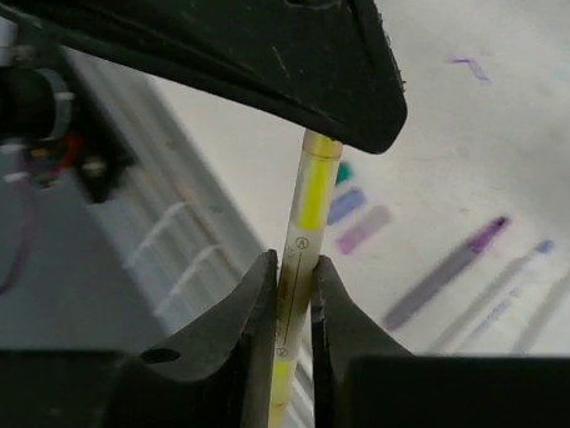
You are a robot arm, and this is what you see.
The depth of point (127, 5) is 9.1 centimetres.
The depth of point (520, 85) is 25.8 centimetres.
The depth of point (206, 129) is 40.8 centimetres.
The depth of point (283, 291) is 13.8 centimetres.
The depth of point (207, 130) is 40.8 centimetres.
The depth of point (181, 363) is 7.1 centimetres.
